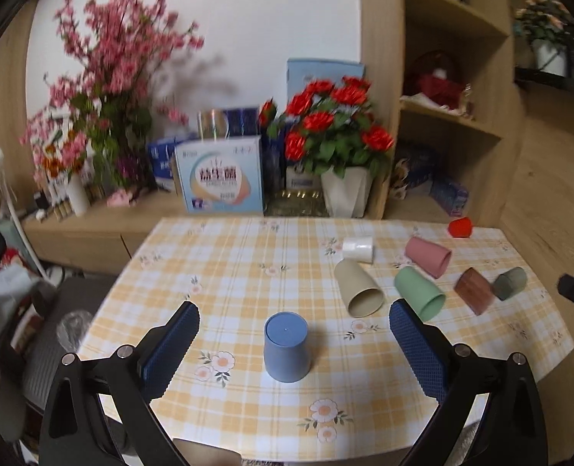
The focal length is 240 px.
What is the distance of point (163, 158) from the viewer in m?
0.86

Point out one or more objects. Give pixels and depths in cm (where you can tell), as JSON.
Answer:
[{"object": "beige cup", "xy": [358, 293]}, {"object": "green cup", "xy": [418, 293], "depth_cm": 36.3}, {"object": "checked tablecloth", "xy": [237, 270], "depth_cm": 50.5}, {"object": "dark grey cup", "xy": [510, 283]}, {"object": "blue cup", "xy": [286, 346], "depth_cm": 25.1}, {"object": "brown translucent cup", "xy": [474, 291], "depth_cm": 36.5}]

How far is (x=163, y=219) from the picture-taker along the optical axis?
69.1 centimetres

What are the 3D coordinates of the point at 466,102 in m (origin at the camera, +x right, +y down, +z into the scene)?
(0.570, -0.421, 0.501)

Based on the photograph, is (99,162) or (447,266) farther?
(99,162)

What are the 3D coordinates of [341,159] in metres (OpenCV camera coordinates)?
(0.135, -0.185, 0.562)

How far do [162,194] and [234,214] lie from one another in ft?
1.37

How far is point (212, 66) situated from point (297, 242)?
776 millimetres

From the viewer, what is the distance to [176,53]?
69.2 cm

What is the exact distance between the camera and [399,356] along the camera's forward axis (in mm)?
322

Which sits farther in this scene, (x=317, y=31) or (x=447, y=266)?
(x=317, y=31)

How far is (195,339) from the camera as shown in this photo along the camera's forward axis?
0.36m

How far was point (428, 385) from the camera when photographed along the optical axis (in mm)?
63

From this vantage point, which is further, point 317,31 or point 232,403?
point 317,31

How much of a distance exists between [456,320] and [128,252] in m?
1.03

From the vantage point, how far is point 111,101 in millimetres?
607

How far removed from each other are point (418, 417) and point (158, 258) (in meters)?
0.64

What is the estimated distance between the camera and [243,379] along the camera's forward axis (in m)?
0.30
